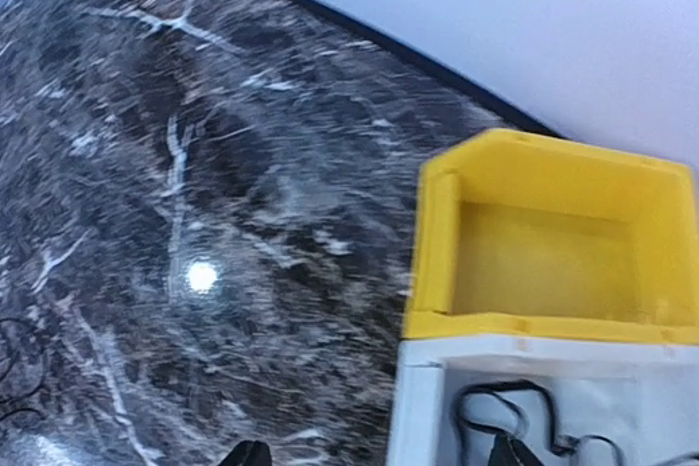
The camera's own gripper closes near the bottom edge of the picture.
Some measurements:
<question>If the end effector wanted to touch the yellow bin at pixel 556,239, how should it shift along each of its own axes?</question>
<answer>0.129 m right / 0.056 m down / 0.224 m forward.</answer>
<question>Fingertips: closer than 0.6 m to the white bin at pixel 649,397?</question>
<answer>Yes.</answer>
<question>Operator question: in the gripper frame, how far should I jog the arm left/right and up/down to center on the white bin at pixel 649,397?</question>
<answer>0.180 m right / 0.125 m down.</answer>
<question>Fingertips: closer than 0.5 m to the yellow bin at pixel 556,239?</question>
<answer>Yes.</answer>
